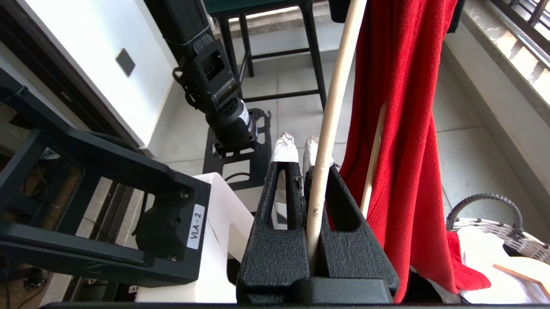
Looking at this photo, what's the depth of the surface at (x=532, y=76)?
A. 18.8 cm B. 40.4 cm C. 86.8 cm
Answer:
C
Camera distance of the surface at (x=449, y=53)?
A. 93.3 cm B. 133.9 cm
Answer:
B
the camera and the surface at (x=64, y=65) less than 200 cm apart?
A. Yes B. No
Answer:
A
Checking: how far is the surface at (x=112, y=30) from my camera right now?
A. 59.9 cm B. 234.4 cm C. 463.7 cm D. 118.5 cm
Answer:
D
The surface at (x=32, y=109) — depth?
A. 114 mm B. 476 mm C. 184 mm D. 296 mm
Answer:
C
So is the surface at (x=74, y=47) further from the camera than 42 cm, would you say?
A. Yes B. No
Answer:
A
